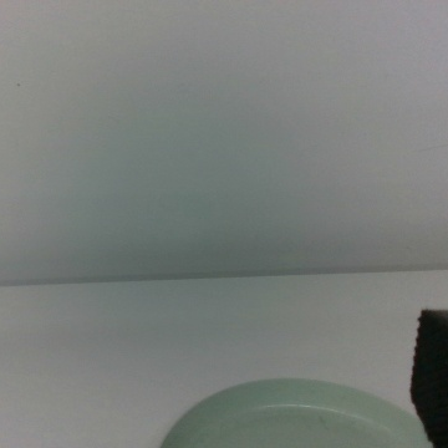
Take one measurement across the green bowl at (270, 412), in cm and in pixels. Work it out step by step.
Actual span ≈ 15.7 cm
Opposite edges: (186, 413), (408, 413)
Apparent span = 408 − 186 = 222 px
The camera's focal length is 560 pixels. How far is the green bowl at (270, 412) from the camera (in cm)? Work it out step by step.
Distance from the camera = focal length × actual span / apparent span = 560 × 15.7 / 222 = 39.6 cm
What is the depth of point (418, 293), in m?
0.58
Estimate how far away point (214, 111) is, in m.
0.62
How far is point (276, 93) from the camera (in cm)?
61.1
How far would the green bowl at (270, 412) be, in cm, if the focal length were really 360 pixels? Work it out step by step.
Distance from the camera = focal length × actual span / apparent span = 360 × 15.7 / 222 = 25.5 cm
